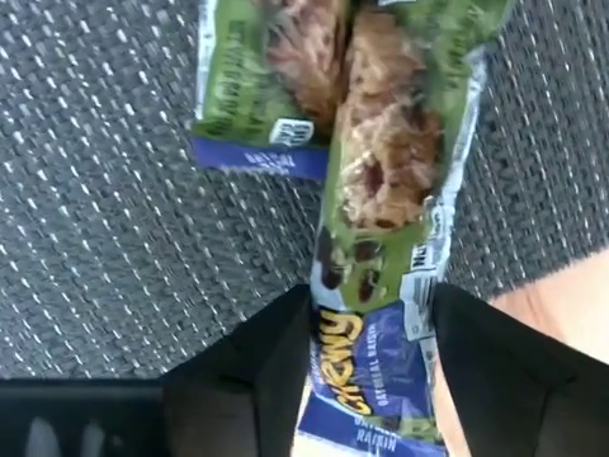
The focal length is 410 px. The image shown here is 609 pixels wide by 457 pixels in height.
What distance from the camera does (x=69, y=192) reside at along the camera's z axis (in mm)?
119

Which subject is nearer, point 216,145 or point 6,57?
point 216,145

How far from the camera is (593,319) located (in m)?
0.126

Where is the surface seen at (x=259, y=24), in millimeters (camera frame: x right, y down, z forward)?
(-9, -40, 83)

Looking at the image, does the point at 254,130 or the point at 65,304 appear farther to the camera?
the point at 65,304

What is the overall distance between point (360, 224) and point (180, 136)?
5.7 centimetres

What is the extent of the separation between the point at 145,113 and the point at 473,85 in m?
0.083

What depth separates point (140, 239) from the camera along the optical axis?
0.122 meters

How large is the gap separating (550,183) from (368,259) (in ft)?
0.215

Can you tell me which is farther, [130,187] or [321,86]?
[130,187]

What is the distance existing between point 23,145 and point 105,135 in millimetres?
22

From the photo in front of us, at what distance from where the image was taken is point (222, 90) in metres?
0.086

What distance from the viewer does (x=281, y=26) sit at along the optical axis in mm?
83

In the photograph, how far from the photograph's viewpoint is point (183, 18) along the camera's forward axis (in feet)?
0.353

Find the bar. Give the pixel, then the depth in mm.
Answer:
(387,165), 88 mm

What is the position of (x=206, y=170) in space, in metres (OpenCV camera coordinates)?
(-0.027, -0.016, 0.117)

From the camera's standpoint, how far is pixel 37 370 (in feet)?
0.433

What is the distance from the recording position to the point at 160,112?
0.113 meters
